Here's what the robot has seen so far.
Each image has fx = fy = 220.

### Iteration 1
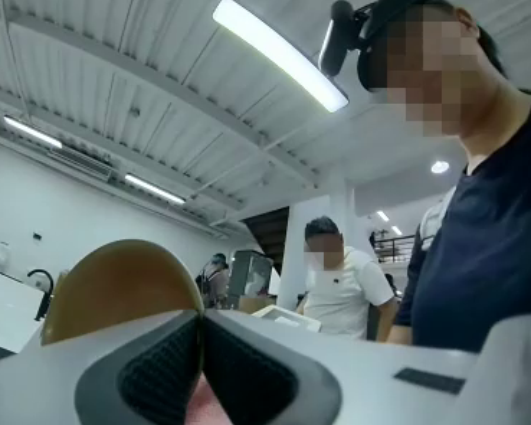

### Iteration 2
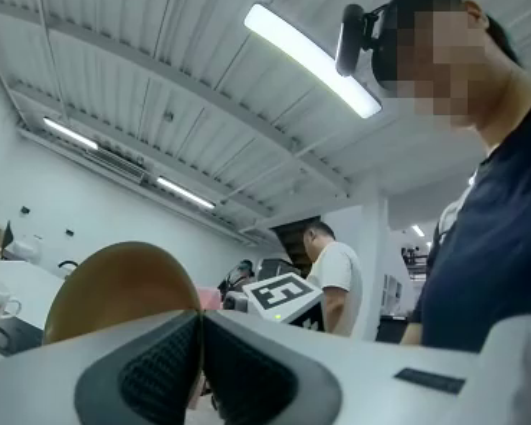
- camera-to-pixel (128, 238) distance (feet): 12
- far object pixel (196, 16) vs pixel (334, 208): pixel (334, 208)
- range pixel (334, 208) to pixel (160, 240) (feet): 11
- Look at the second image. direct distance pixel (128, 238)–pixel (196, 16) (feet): 13
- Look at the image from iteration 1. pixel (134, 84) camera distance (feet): 6
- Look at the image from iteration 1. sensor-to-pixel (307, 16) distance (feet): 4
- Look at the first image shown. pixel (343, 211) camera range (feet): 8
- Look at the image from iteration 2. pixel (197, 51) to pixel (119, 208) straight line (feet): 11
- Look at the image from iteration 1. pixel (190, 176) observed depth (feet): 12
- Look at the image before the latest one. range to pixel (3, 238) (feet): 7
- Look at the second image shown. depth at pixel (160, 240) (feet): 13
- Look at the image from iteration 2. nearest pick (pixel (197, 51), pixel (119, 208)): pixel (197, 51)
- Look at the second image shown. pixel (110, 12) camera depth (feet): 4
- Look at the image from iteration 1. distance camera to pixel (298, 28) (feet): 5
